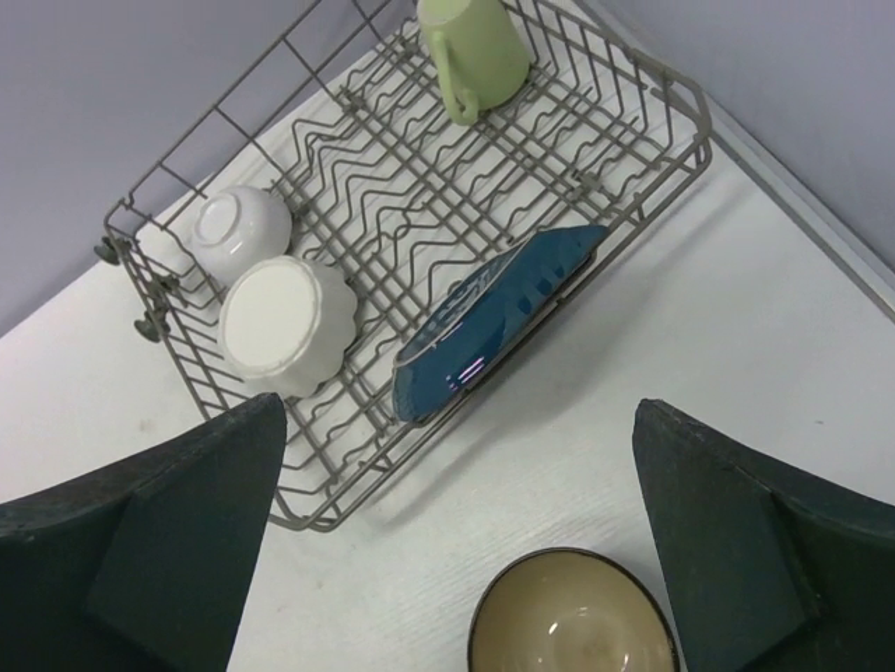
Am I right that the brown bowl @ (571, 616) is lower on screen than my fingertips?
Yes.

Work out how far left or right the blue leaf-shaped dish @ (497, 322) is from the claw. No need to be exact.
2 cm to the right.

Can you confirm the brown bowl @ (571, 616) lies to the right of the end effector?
yes

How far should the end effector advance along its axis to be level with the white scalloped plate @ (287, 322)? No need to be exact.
Close to 27 cm.

